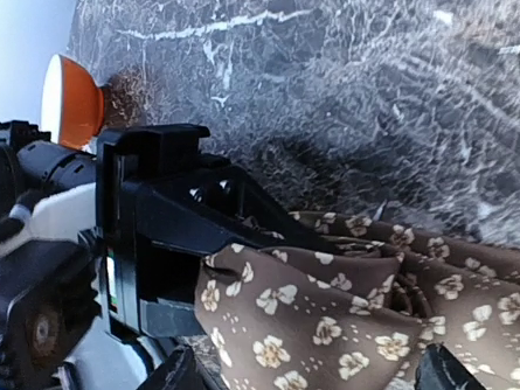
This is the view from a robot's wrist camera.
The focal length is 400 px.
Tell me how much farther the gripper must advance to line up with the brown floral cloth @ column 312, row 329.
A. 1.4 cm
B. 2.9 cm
A
